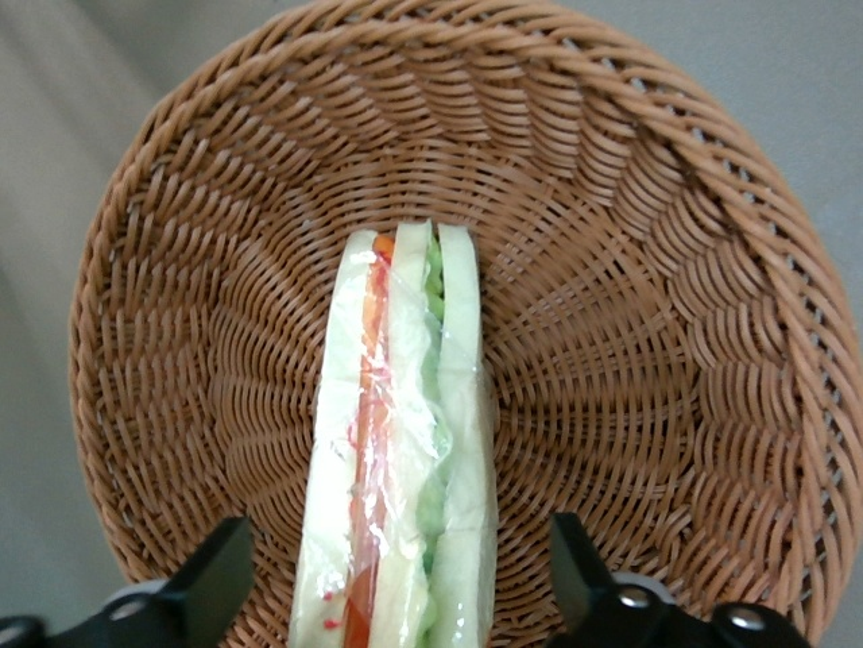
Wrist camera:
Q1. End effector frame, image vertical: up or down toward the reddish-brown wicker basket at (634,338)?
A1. up

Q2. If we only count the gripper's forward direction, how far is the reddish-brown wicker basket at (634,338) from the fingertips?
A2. approx. 4.3 cm

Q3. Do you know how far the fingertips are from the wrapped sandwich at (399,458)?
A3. approx. 1.5 cm

